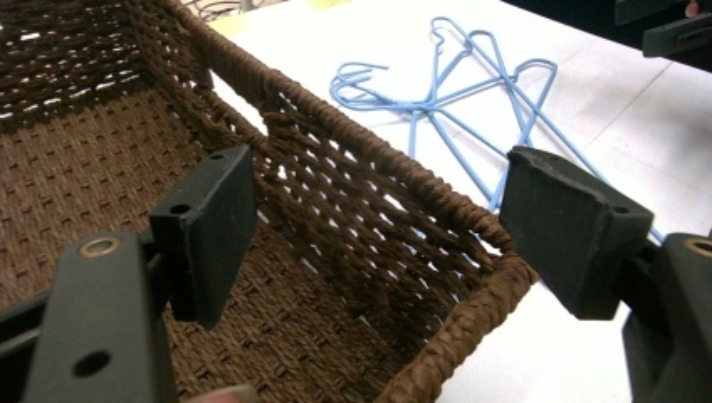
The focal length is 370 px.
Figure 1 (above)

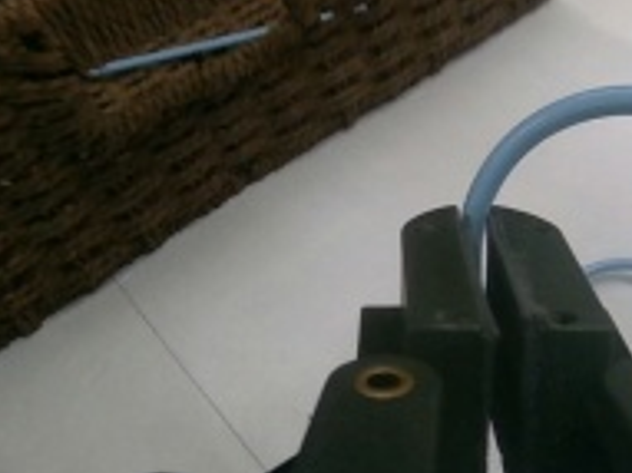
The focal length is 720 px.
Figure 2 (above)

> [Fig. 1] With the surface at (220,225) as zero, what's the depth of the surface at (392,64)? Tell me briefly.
It's 342 mm deeper.
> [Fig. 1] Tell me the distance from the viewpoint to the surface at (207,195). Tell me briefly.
Estimated at 79 mm.
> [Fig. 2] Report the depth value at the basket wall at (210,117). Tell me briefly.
Approximately 282 mm.
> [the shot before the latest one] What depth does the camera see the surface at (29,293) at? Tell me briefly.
210 mm or so.
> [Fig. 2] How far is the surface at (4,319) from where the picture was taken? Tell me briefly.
It's 274 mm away.
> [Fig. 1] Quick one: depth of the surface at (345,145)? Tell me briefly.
I'd say 159 mm.
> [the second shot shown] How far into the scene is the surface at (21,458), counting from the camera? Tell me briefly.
It's 250 mm away.
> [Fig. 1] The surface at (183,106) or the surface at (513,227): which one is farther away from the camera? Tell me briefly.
The surface at (183,106) is farther.
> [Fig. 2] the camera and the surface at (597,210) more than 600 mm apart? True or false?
False.
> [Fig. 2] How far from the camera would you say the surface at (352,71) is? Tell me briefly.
Its depth is about 305 mm.
